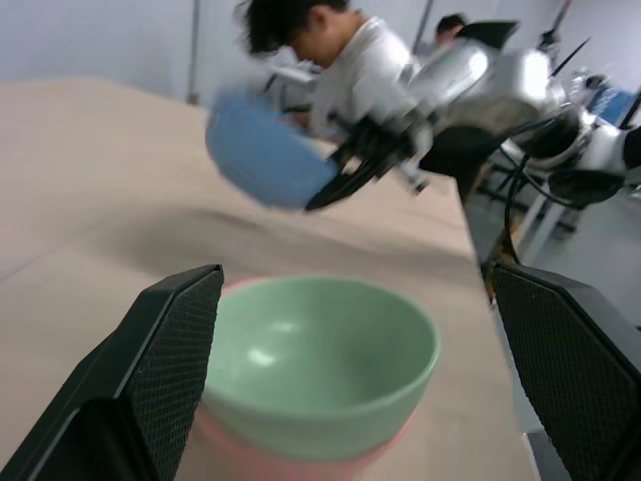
The camera sees the green bowl at (322, 362) at a depth of 252 millimetres.
The distance from the camera to pixel (496, 110) is 356 millimetres.
The distance between the camera and pixel (136, 303) comes out to 72 millimetres.
